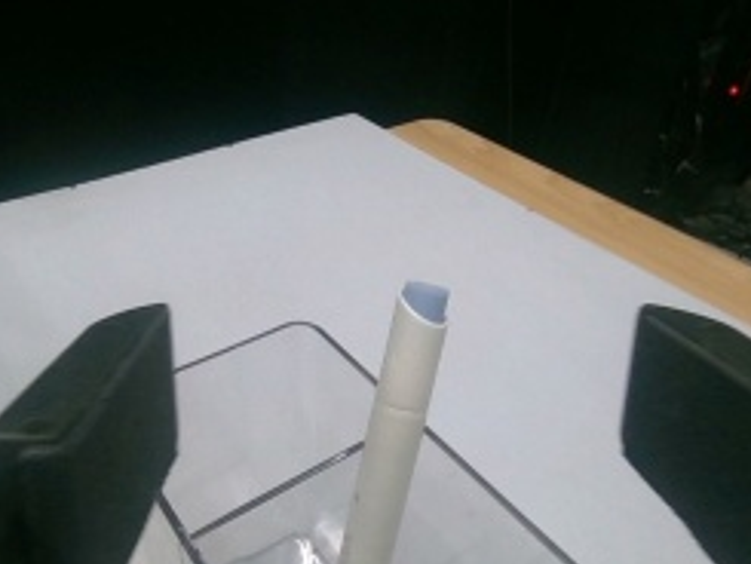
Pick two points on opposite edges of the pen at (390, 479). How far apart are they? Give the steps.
True size ≈ 1.2 cm
Edges: (360, 473), (408, 484)
Apparent size = √((408 − 360)² + (484 − 473)²) = 49 px
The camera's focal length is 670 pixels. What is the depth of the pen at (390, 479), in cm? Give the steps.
Distance from the camera = focal length × true size / apparent size = 670 × 1.2 / 49 = 16.4 cm
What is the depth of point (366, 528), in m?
0.161
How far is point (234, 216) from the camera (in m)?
0.449
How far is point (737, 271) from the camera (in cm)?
44.4
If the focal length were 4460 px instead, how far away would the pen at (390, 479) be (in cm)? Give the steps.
Distance from the camera = focal length × true size / apparent size = 4460 × 1.2 / 49 = 109.2 cm
